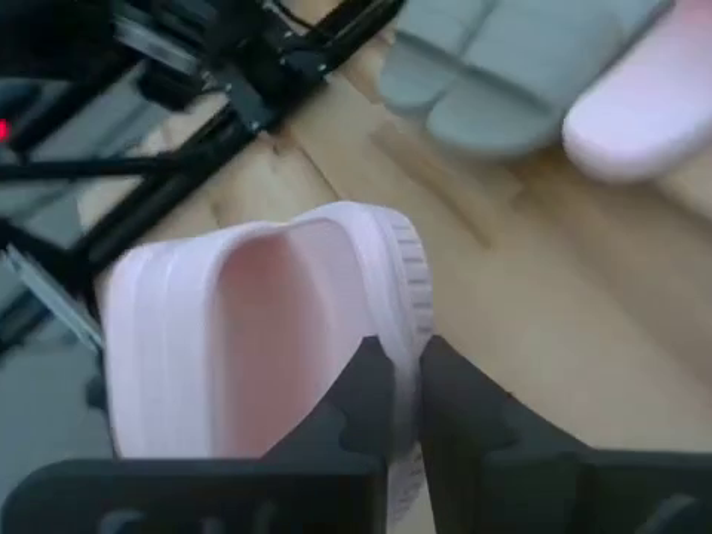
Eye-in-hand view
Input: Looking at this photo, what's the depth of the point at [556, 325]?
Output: It's roughly 358 mm from the lens.
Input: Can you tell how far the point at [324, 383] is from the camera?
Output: 135 mm from the camera.
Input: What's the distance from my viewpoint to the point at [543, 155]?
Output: About 423 mm.
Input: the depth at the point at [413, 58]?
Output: About 447 mm from the camera.
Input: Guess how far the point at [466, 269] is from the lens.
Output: I'd estimate 413 mm.
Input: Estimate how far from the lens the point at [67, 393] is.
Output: It's roughly 602 mm from the lens.
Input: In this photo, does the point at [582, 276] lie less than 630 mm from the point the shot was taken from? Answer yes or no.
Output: Yes
